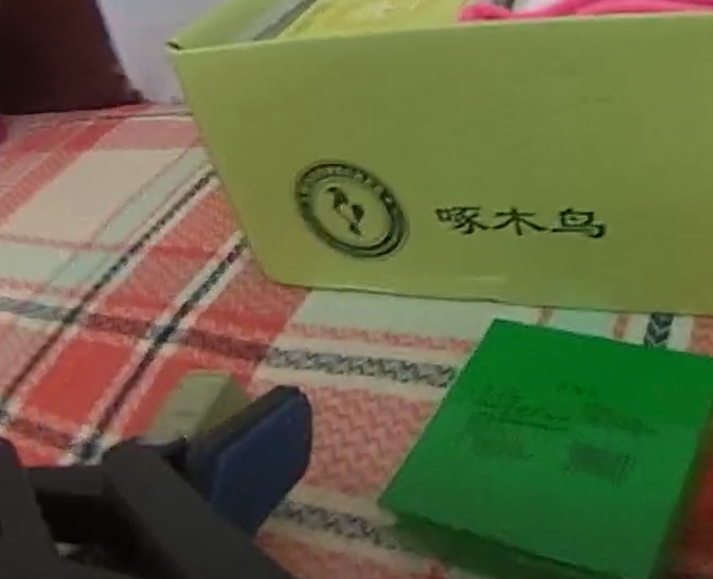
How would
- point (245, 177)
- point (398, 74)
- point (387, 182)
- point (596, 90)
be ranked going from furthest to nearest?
point (245, 177), point (387, 182), point (398, 74), point (596, 90)

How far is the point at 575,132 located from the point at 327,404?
99mm

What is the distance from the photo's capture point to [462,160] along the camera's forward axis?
0.195 metres

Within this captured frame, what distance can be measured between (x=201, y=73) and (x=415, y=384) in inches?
4.12

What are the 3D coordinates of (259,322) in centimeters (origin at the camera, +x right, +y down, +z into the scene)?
(-3.1, 1.1, 25.2)

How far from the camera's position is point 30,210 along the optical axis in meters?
0.375

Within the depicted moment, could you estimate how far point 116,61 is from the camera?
456 mm

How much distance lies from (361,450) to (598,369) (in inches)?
2.55

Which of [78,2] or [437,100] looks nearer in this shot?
[437,100]

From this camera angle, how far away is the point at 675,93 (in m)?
0.155

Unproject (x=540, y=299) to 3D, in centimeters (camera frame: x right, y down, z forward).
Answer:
(5.1, 0.3, 21.6)

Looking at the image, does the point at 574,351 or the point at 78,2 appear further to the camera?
the point at 78,2

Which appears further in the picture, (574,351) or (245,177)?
(245,177)

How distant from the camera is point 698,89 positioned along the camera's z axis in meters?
0.152

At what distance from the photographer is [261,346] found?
24.2cm

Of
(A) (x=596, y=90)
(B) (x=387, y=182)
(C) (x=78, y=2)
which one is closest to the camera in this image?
(A) (x=596, y=90)

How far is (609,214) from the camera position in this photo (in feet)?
0.609

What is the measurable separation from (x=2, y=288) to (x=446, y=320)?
20.5 cm

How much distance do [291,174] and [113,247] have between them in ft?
0.411

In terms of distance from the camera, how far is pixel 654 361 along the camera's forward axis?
165 mm

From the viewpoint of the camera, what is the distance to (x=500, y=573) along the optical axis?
0.154 m

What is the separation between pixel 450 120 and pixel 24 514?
14.0 cm

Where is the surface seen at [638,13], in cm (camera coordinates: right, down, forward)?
(5.7, -5.7, 14.7)
